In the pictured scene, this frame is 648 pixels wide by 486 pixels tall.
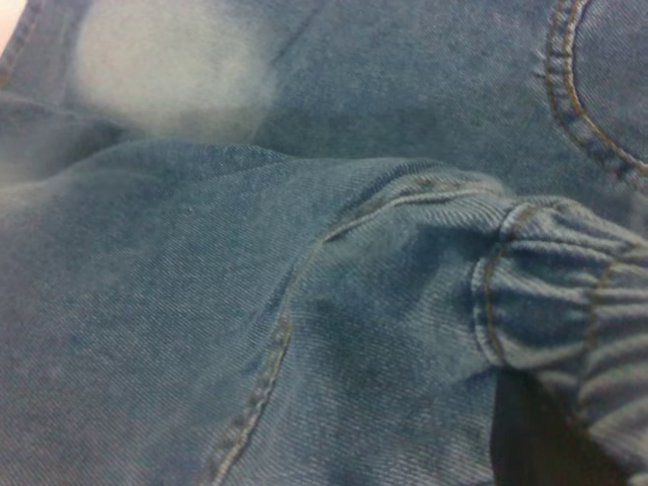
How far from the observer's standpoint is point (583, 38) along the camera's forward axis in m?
0.232

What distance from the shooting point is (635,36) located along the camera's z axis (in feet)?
0.733

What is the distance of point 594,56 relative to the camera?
0.750ft

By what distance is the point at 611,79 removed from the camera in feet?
0.737

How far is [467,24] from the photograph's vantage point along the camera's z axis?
0.258 m

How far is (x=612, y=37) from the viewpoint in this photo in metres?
0.227

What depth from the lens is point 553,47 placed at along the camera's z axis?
23.8 centimetres
